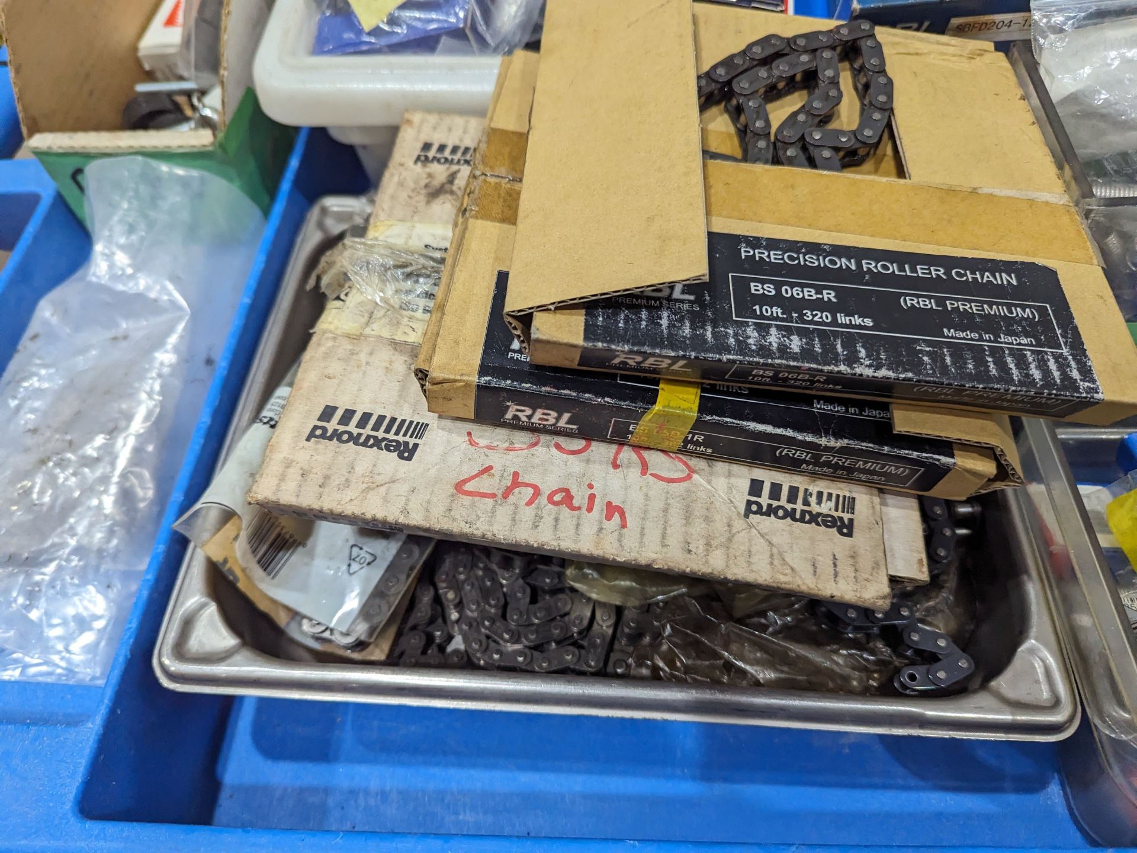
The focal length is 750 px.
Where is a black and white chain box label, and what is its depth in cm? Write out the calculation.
Location: (858, 327)
Edge pixels: (585, 314), (1081, 341)
Size in the image = √((1081 − 585)² + (341 − 314)²) = 497 px
True size ≈ 14.3 cm
Depth = focal length × true size / size in the image = 750 × 14.3 / 497 = 21.6 cm
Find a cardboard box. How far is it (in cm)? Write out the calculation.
Location: (554, 479)
Edge pixels: (295, 384), (918, 574)
Size in the image = √((918 − 295)² + (574 − 384)²) = 651 px
True size ≈ 21.8 cm
Depth = focal length × true size / size in the image = 750 × 21.8 / 651 = 25.1 cm
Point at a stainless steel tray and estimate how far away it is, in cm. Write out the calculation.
Location: (290, 669)
Edge pixels: (188, 560), (1075, 696)
Size in the image = √((1075 − 188)² + (696 − 560)²) = 897 px
True size ≈ 32.0 cm
Depth = focal length × true size / size in the image = 750 × 32.0 / 897 = 26.8 cm
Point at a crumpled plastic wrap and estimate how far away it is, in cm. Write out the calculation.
Location: (784, 637)
Edge pixels: (635, 647), (969, 630)
Size in the image = √((969 − 635)² + (647 − 630)²) = 334 px
True size ≈ 13.2 cm
Depth = focal length × true size / size in the image = 750 × 13.2 / 334 = 29.6 cm
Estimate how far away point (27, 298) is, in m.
0.354
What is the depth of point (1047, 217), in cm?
23.9
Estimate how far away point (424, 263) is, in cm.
28.8
